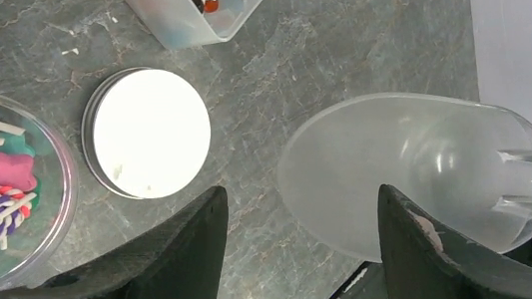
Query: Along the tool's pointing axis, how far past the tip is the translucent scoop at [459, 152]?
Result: About 0.027m.
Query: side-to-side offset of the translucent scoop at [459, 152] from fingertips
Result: 0.065m right.
